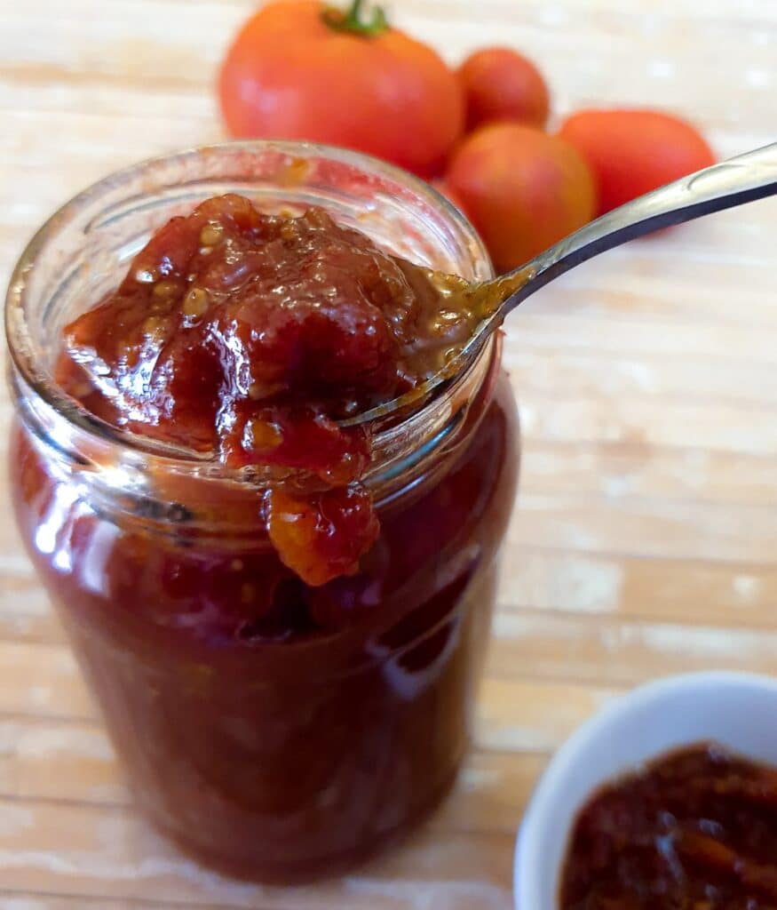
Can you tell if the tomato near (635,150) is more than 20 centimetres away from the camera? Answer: yes
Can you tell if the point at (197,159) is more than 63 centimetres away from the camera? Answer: no
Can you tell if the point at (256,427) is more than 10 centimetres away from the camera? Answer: yes
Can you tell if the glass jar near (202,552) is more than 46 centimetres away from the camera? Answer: no
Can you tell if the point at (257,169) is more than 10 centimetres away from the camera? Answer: yes
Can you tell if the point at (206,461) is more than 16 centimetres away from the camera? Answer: yes
